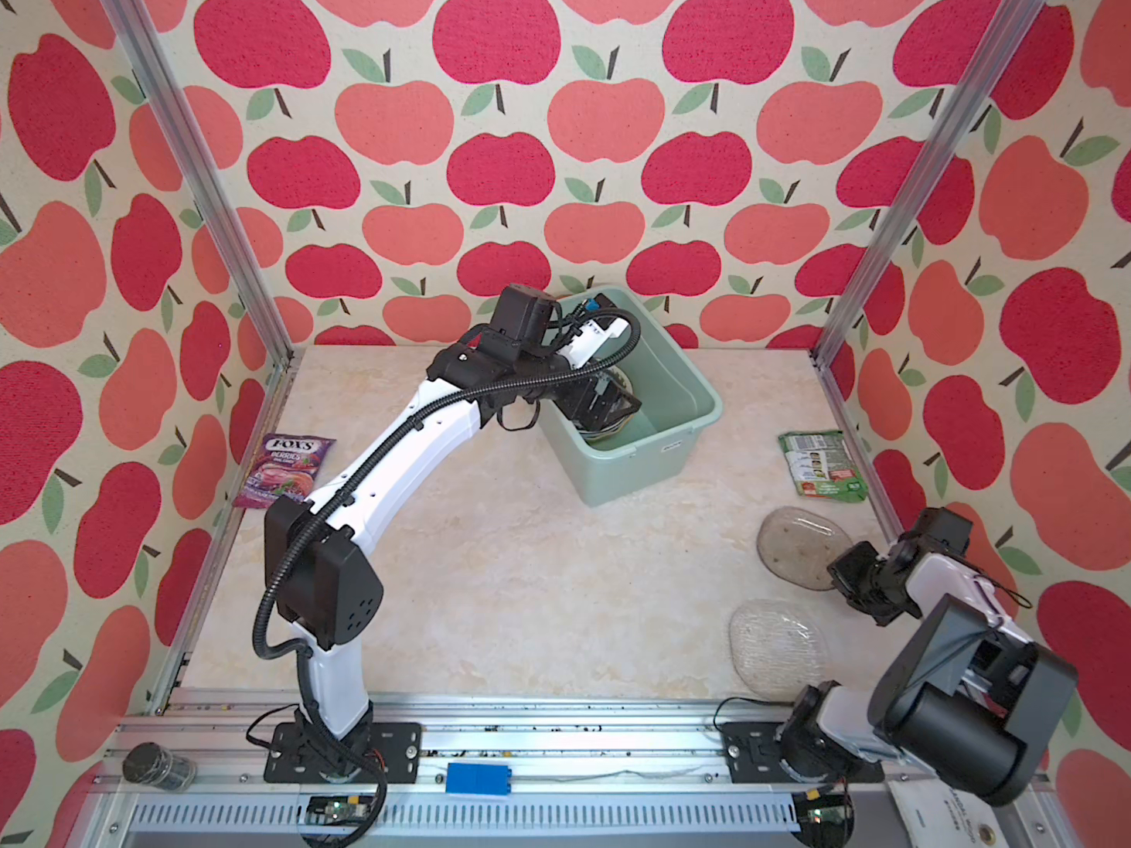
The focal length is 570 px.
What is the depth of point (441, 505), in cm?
99.9
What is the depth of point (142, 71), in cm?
80.7
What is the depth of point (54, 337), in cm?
66.3
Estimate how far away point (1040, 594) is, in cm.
74.7
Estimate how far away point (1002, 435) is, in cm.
79.8
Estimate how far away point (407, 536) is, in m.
0.965
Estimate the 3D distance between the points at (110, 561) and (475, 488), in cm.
54.1
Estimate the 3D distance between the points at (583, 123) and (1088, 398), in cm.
77.4
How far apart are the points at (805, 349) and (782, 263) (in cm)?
24.7
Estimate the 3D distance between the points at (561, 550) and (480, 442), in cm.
26.6
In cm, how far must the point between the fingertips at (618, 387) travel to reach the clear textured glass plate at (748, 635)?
43.4
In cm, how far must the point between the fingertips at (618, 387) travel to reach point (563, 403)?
10.3
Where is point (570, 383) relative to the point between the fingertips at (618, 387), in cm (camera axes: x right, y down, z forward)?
-7.3, -0.2, -8.1
